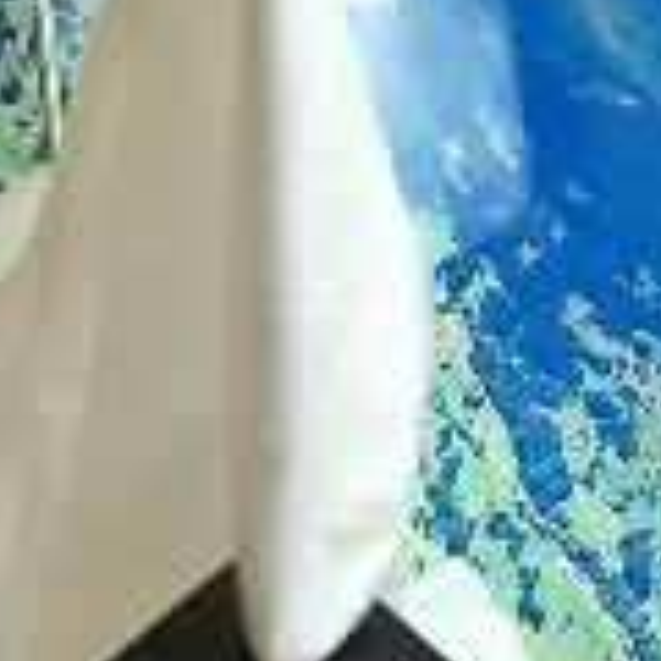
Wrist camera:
Q1. Give the depth of the surface at (548,57) relative to the camera.
A1. ~693 mm

Q2. Estimate the distance from the camera to the surface at (526,382).
A2. ~626 mm

Q3. If you measured straight from the surface at (619,283) to the surface at (487,156) with a ruler, what would you get?
A3. ~96 mm

Q4. For this image, determine the depth of the surface at (619,283).
A4. ~648 mm

Q5. how far apart the surface at (652,487) and the surface at (531,432)
A5. ~61 mm

Q6. How far does the surface at (487,156) lie from the point of view of this shot?
A6. ~678 mm

